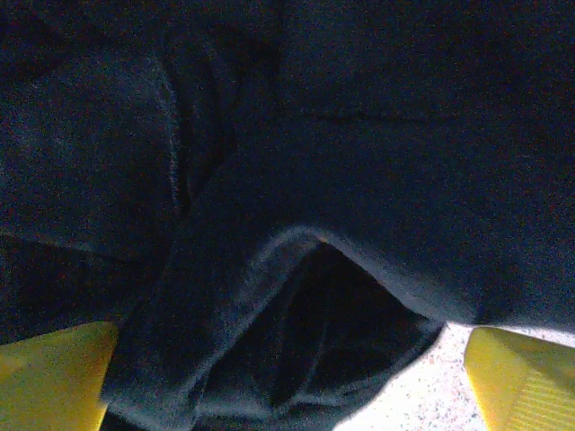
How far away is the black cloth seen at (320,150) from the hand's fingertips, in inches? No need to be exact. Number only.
2
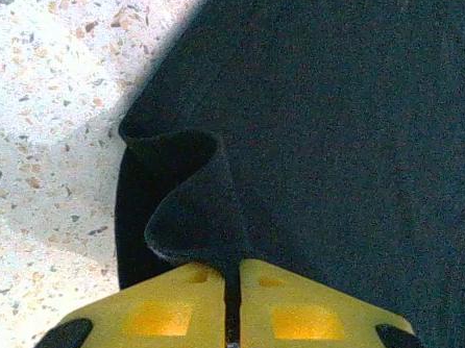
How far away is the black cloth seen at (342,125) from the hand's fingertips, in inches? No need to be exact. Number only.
6
